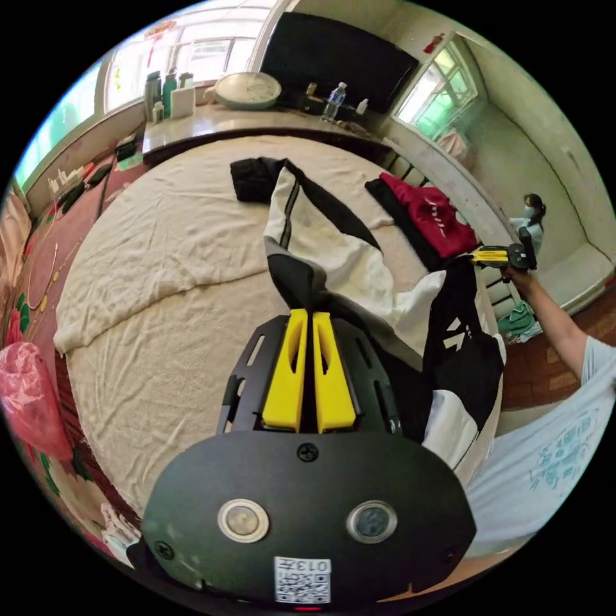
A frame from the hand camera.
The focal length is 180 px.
**Okay, the surface at (317,219) versus the surface at (367,189): which one's closer to the camera?**
The surface at (317,219)

**Okay, the surface at (212,421) versus the surface at (421,247): which one's closer to the camera?**
The surface at (212,421)

**Okay, the surface at (456,312) versus the surface at (211,314): which one's closer to the camera?**
The surface at (211,314)

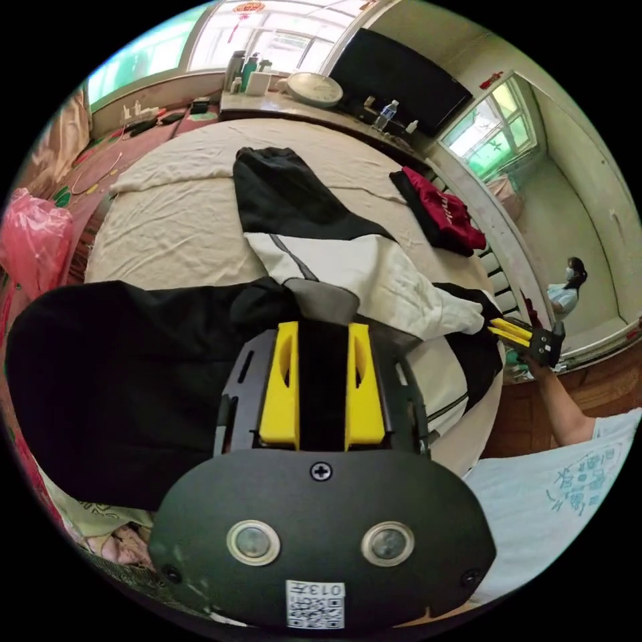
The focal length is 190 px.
**Okay, the surface at (440,285) versus the surface at (431,384): which one's closer to the camera?**
The surface at (431,384)

**Okay, the surface at (469,435) versus the surface at (223,174): which one's closer to the camera?**
The surface at (223,174)

**Okay, the surface at (184,205) versus the surface at (424,204): which one's closer to the camera?**
The surface at (184,205)

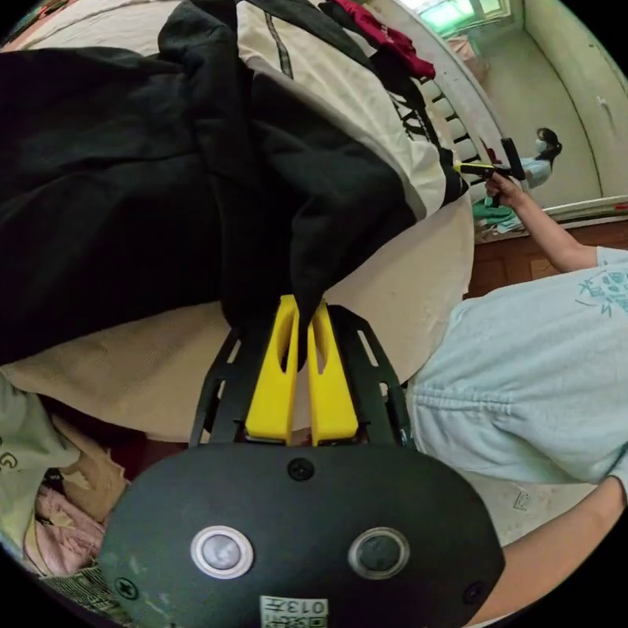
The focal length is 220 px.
**Okay, the surface at (132,388) versus the surface at (454,232): which one's closer to the camera?**
The surface at (132,388)

**Okay, the surface at (165,353) versus the surface at (411,354): which one's closer to the camera?**
The surface at (165,353)

**Okay, the surface at (284,477) versus the surface at (138,435): which one's closer to the camera?**
The surface at (284,477)

